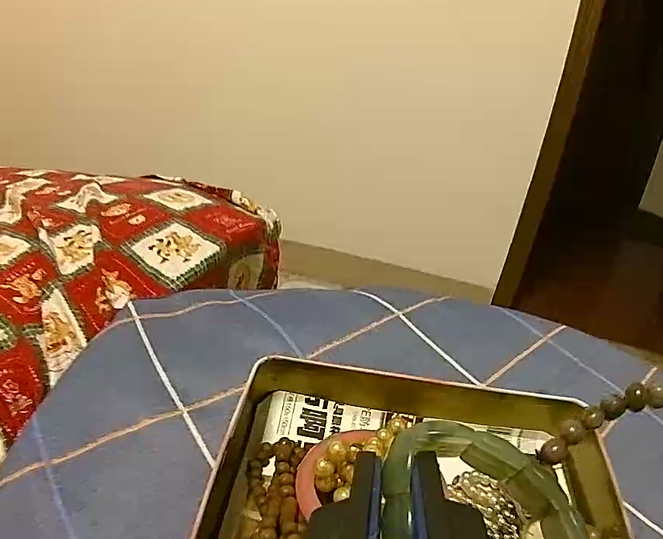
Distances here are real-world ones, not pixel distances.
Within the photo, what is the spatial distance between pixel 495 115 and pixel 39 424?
1275mm

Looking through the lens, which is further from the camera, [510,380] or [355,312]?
[355,312]

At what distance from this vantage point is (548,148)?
122.4 cm

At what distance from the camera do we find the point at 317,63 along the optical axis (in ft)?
4.171

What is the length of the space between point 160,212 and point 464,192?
3.342 ft

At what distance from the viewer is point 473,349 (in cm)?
34.8

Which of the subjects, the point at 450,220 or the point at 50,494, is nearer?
the point at 50,494

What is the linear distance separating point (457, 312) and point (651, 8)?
9.628ft

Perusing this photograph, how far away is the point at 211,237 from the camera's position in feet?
1.614

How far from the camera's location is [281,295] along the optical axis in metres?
0.388

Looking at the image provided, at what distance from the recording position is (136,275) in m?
0.409

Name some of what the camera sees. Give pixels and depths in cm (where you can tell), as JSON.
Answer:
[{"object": "open metal tin", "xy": [261, 397]}, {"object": "green jade bangle", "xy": [509, 467]}, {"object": "blue checked cloth", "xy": [114, 444], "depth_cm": 23.8}]

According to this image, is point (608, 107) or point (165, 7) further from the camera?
point (608, 107)

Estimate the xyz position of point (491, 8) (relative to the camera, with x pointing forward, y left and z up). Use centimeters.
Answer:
(109.1, -39.7, 71.8)

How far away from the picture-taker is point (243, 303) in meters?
0.372

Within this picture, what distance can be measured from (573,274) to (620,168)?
1.188 metres

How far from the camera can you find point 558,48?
3.566ft

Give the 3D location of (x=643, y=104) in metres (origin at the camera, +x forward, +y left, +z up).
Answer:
(2.346, -1.843, 1.104)
